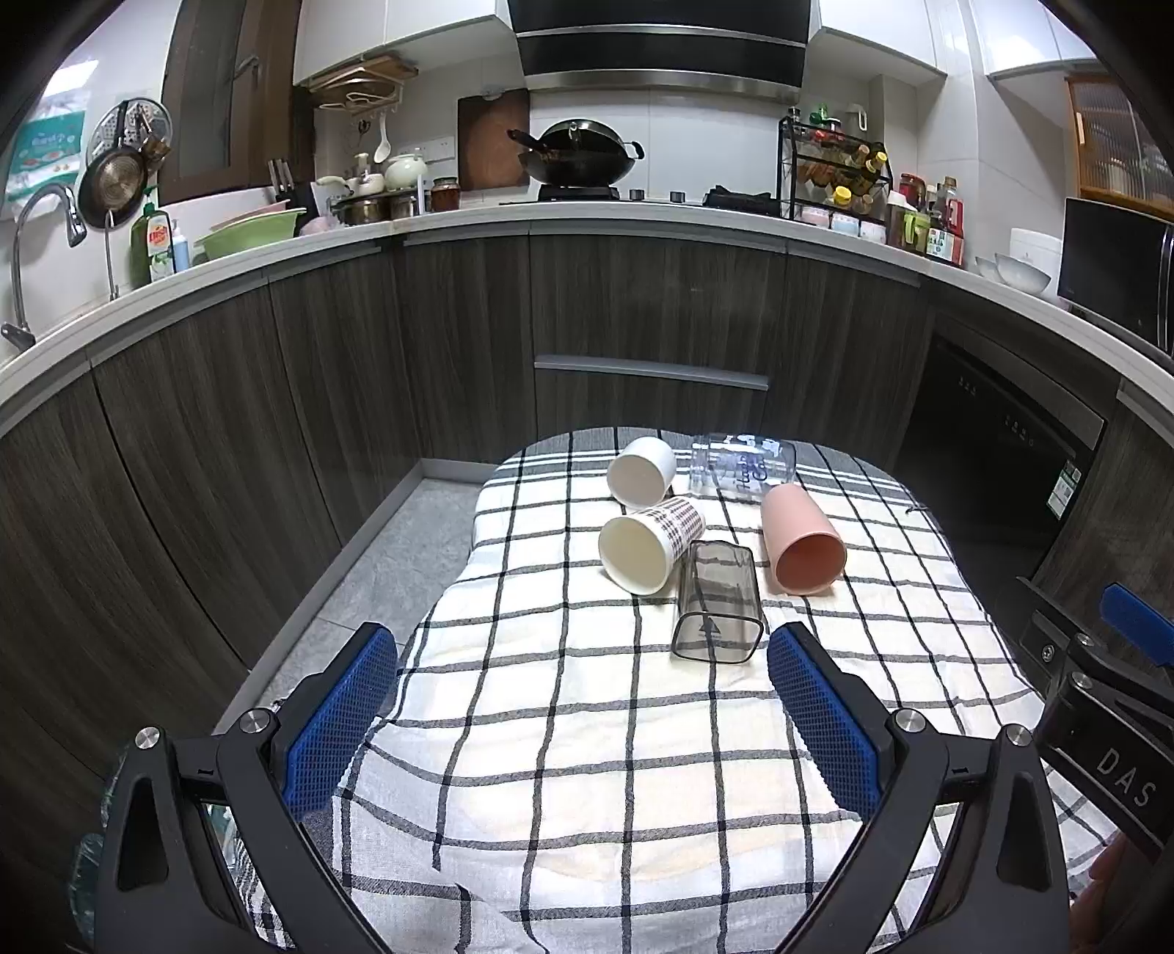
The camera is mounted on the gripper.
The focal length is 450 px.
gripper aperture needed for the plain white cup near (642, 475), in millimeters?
65 millimeters

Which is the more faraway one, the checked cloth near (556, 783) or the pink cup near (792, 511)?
the pink cup

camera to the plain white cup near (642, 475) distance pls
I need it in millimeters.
481 millimeters

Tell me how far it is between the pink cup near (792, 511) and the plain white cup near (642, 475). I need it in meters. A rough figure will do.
0.16 meters

